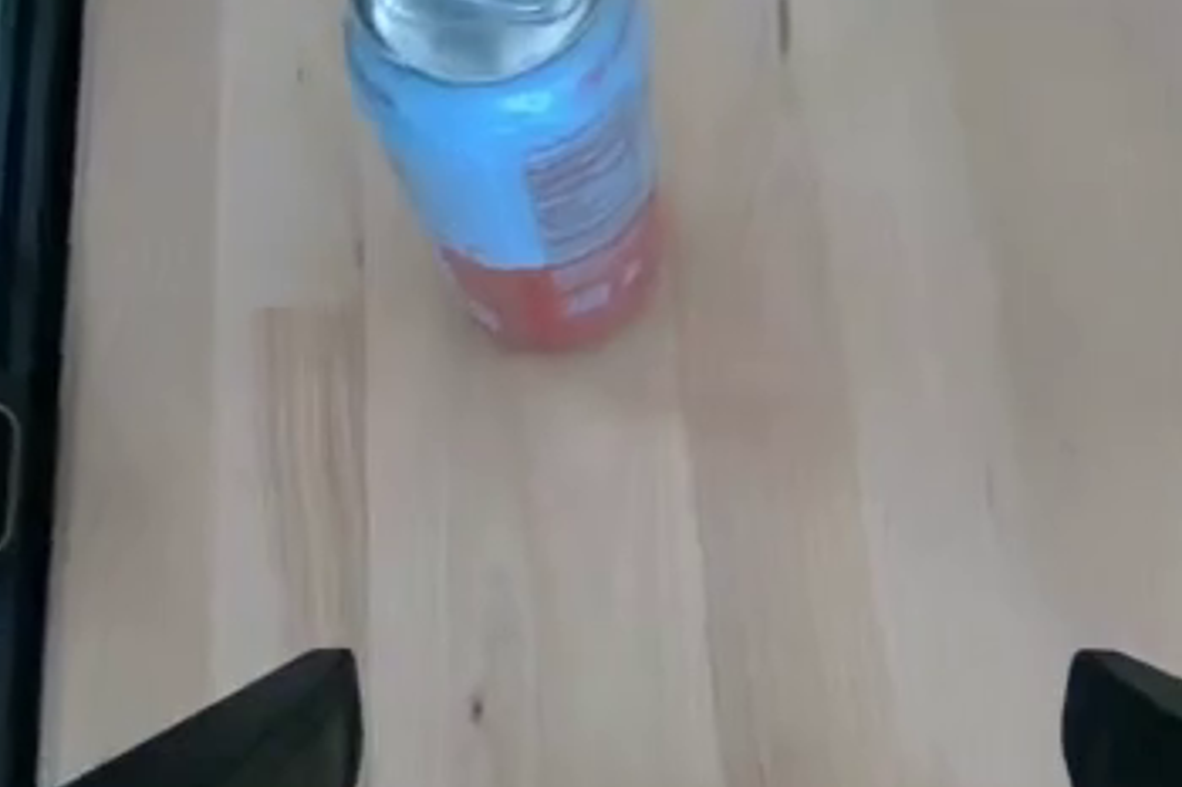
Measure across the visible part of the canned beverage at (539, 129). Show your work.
True size: about 5.9 cm
Edges: (383, 139), (649, 122)
Size in pixels = sqrt((649 - 383)^2 + (139 - 122)^2) = 267 px
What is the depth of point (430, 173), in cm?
23.6
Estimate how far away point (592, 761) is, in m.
0.30
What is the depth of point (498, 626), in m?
0.31
